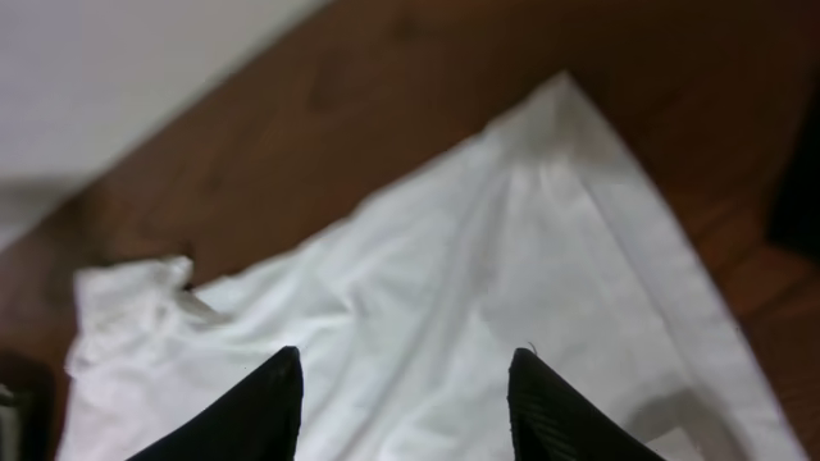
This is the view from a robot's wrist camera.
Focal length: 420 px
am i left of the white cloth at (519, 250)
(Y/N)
Y
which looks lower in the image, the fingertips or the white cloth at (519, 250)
the fingertips
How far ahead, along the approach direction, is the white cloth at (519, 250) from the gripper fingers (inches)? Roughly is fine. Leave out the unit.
6
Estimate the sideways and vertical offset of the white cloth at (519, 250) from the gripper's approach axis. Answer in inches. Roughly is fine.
right by 3; down by 2
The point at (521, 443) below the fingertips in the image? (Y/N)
Y
